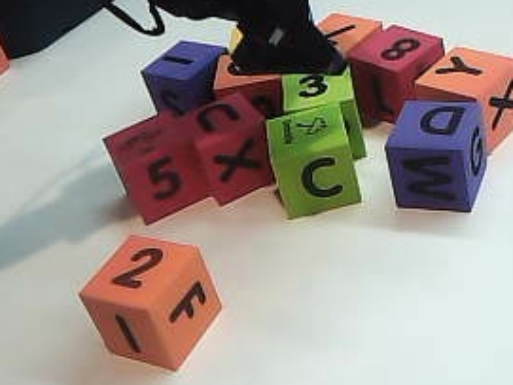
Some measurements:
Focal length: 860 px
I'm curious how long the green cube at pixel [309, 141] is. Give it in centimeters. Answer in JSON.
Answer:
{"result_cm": 6.9}
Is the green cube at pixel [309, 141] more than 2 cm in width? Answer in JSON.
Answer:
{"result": true}
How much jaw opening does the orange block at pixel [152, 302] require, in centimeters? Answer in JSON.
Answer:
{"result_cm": 7.9}
